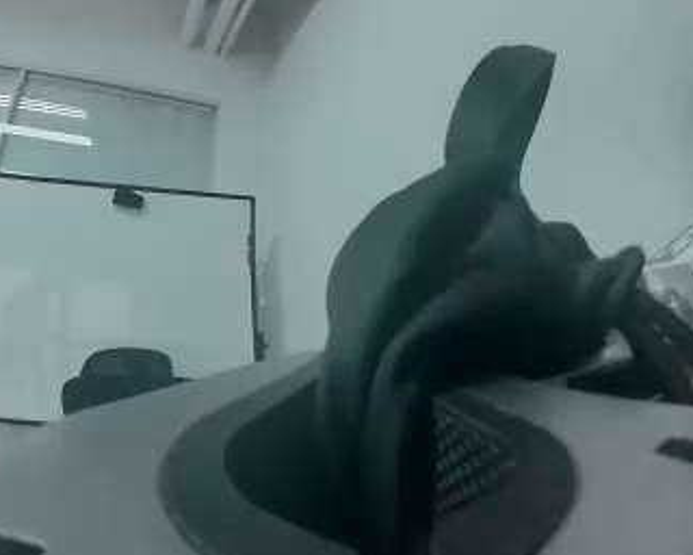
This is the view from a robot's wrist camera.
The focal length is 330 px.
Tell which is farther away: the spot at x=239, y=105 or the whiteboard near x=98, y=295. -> the spot at x=239, y=105
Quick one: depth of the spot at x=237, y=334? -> 1.36m
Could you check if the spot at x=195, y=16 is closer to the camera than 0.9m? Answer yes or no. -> no
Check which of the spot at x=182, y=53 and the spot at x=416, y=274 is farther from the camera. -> the spot at x=182, y=53
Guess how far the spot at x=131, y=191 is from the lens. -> 1.14m
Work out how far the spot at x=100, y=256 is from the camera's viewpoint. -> 1.10m
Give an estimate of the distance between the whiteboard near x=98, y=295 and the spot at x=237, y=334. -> 0.56m
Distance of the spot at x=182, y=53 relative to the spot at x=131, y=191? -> 1.11m
